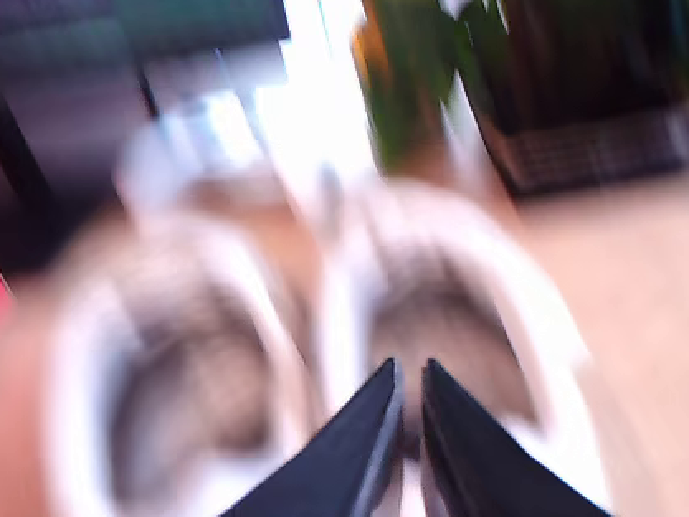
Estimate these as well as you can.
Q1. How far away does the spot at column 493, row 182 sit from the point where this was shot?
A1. Approx. 19.8 in.

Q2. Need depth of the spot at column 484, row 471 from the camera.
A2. Approx. 3.6 in.

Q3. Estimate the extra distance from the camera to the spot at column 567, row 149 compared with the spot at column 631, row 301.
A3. Approx. 3.3 in.

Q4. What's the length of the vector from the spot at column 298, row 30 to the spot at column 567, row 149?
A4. Approx. 7.0 in.

